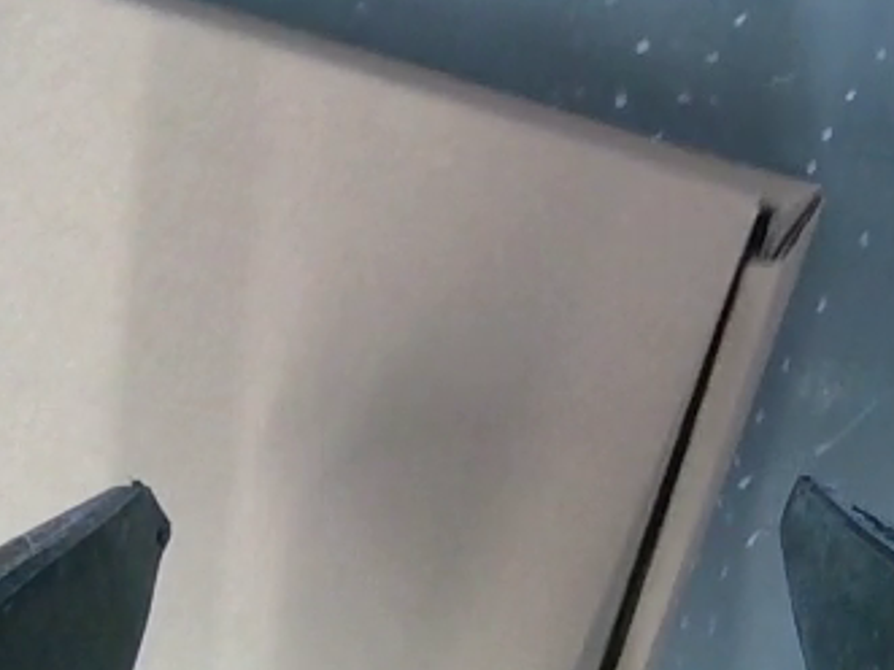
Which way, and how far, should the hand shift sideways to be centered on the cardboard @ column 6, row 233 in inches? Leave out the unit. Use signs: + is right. -3.4
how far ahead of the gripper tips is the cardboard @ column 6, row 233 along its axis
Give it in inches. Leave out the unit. 2.4
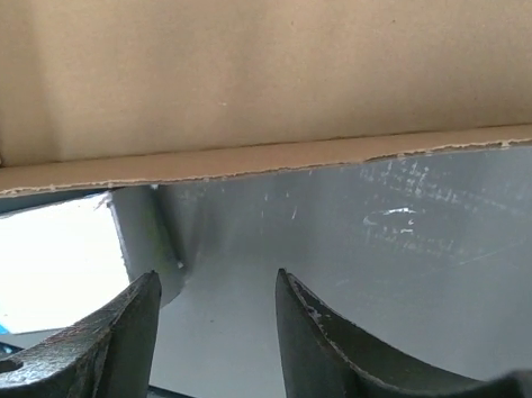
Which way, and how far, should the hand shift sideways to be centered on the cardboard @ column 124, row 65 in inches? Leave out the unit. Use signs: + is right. -1.4
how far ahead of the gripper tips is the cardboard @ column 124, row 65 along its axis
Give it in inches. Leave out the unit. 2.7
